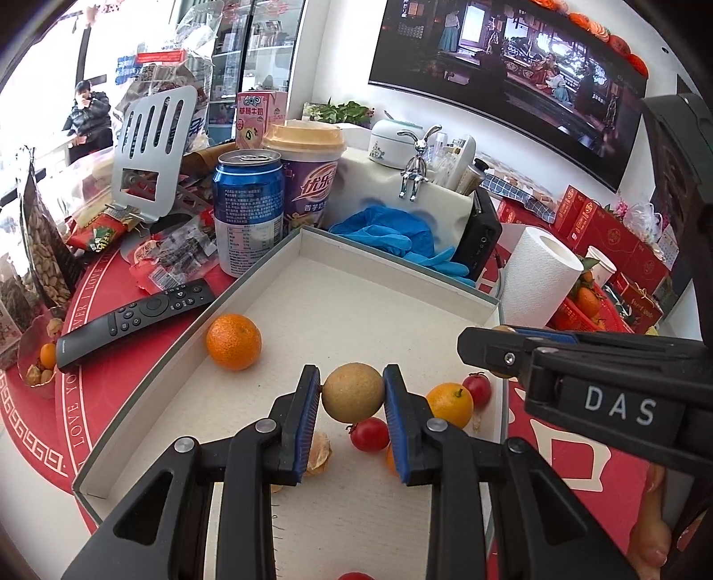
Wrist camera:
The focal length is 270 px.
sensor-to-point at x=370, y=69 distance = 132 cm
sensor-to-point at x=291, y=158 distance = 21 cm
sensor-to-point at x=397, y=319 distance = 24 cm
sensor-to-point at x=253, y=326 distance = 17 cm
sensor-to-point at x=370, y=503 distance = 13 cm
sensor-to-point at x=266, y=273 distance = 22 cm
